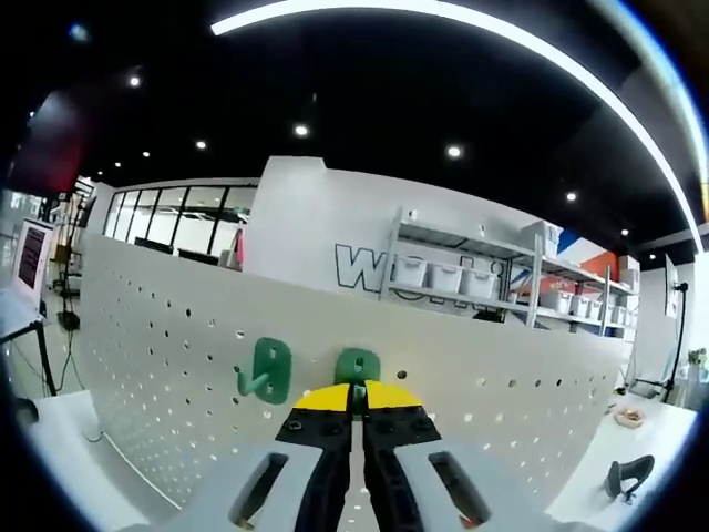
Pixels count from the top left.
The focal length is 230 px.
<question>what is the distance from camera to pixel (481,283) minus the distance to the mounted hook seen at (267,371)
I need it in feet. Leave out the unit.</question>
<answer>5.8</answer>
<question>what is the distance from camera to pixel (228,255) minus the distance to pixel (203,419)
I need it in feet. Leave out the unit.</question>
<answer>7.0</answer>
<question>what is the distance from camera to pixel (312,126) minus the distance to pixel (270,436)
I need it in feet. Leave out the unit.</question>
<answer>6.9</answer>
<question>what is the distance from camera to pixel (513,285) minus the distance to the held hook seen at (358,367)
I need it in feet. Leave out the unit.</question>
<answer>7.4</answer>
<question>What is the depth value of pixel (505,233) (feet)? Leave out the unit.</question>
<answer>8.2</answer>
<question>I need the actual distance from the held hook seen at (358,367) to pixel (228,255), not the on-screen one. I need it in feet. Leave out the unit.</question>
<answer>8.4</answer>
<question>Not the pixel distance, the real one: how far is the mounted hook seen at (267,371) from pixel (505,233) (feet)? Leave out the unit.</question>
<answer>10.2</answer>
